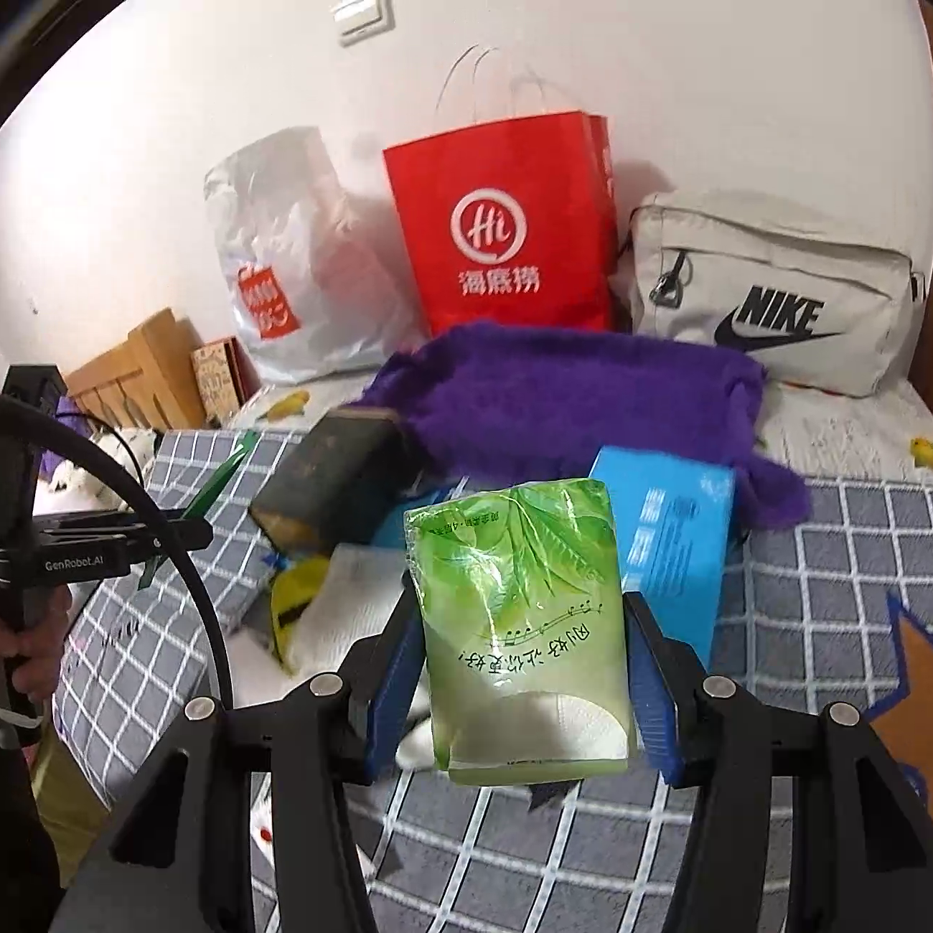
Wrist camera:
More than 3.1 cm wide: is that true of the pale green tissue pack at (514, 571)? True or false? true
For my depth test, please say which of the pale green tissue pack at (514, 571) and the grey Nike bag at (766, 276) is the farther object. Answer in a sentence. Of the pale green tissue pack at (514, 571) and the grey Nike bag at (766, 276), the more remote from the camera is the grey Nike bag.
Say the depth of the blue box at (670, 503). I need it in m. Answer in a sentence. Measured from the camera, the blue box at (670, 503) is 0.230 m away.
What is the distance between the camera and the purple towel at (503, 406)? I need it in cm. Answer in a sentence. Seen from the camera, the purple towel at (503, 406) lies at a depth of 42.1 cm.
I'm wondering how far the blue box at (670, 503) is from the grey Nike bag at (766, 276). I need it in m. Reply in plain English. Straight-line distance, the grey Nike bag at (766, 276) to the blue box at (670, 503): 0.299 m.
